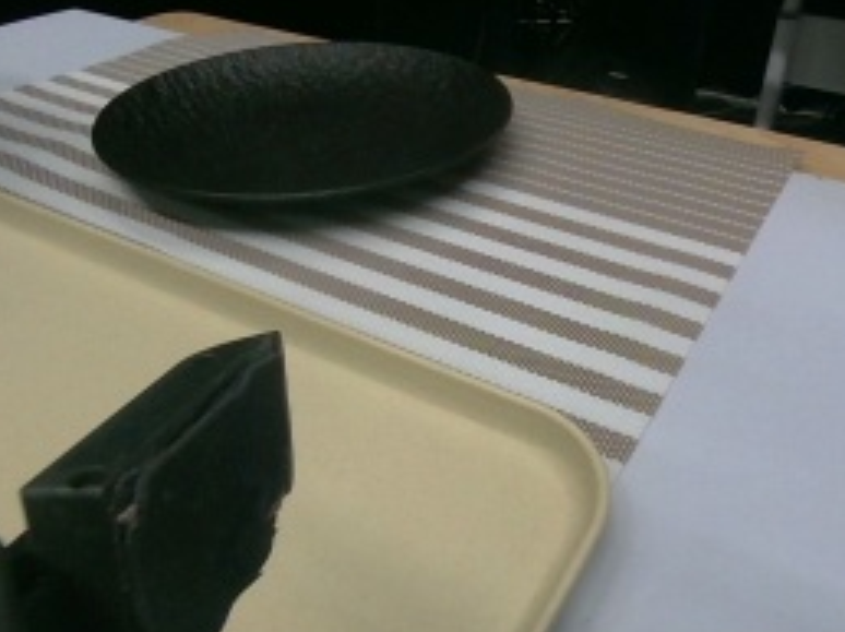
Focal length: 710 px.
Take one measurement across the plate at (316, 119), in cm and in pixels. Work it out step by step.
Physical span ≈ 20.3 cm
Opposite edges: (93, 142), (510, 100)
Span in the image = √((510 − 93)² + (142 − 100)²) = 419 px
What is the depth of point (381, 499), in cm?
19.8
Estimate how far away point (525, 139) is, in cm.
39.6
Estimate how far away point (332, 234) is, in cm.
31.2
